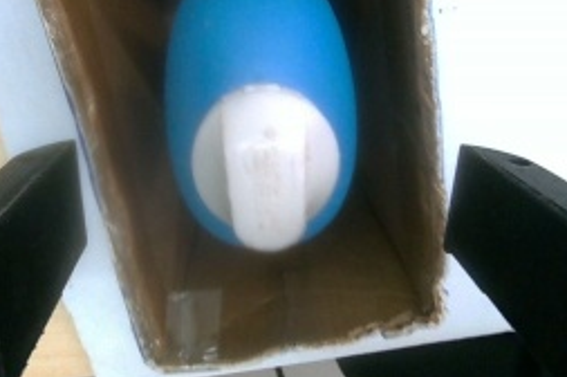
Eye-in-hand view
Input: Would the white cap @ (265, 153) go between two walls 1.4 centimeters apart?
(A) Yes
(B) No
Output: (B)
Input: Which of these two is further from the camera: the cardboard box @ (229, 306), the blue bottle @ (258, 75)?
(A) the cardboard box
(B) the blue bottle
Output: (A)
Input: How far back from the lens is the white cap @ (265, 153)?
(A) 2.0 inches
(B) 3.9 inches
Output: (B)
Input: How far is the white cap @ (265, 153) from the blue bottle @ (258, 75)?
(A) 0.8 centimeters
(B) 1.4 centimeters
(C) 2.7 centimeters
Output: (C)
